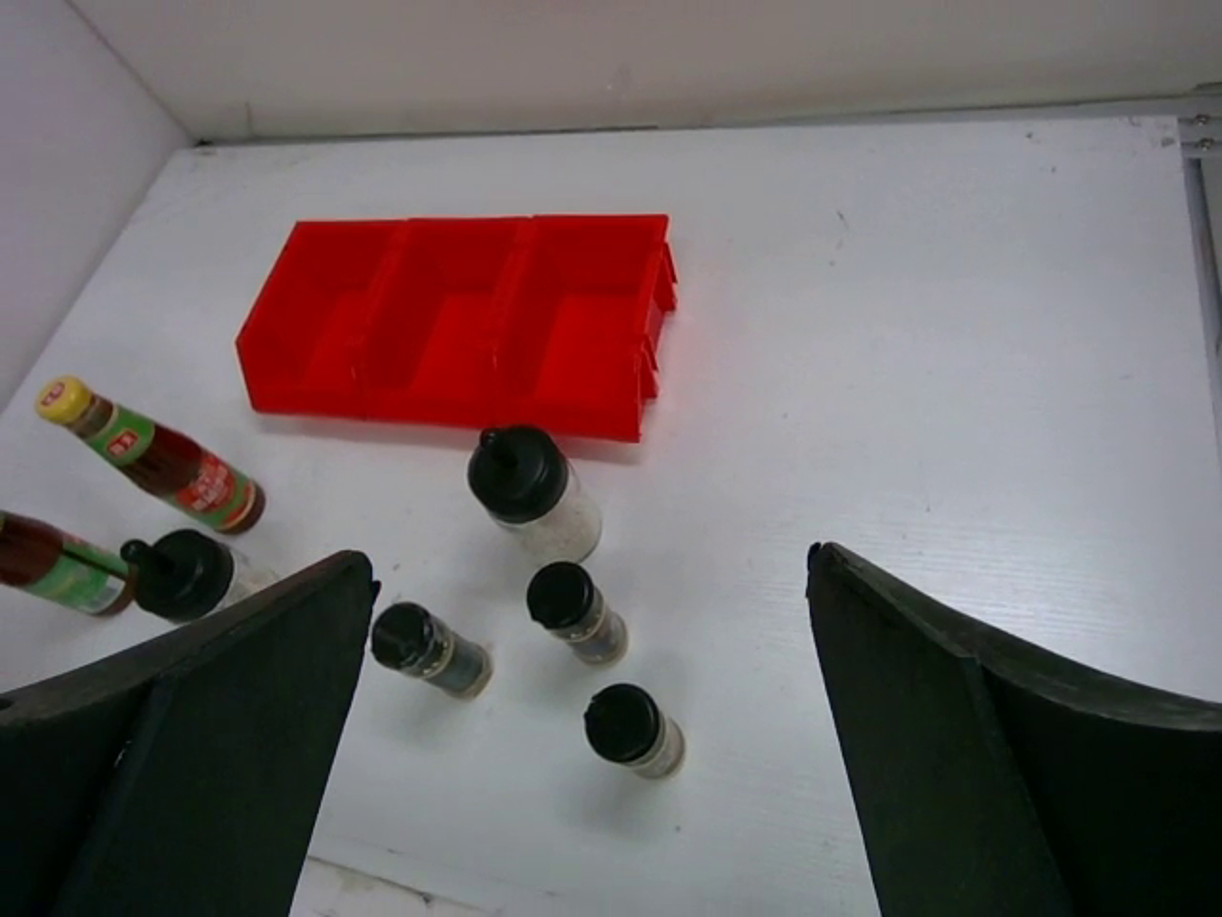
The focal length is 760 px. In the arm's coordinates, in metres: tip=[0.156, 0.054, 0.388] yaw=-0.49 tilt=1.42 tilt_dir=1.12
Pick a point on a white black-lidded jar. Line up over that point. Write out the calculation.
White black-lidded jar: at (520, 472)
Where the gripper would land: (751, 797)
Gap right in the picture ≈ -0.116 m
Gap up in the picture ≈ 0.177 m
Picture right, in the arm's axes = (cos(yaw), sin(yaw)) = (cos(-0.49), sin(-0.49)) = (0.882, -0.471)
Picture up, in the arm's axes = (-sin(yaw), cos(yaw)) = (0.471, 0.882)
Move = gap right * picture right + gap up * picture up = -0.116 * (0.882, -0.471) + 0.177 * (0.471, 0.882) = (-0.019, 0.211) m
Goal = tip + move = (0.156, 0.054) + (-0.019, 0.211) = (0.137, 0.265) m
Distance to move = sqrt((-0.019)^2 + 0.211^2) = 0.212 m
Already lined up (within 0.02 m)? 0.212 >= 0.02, so no
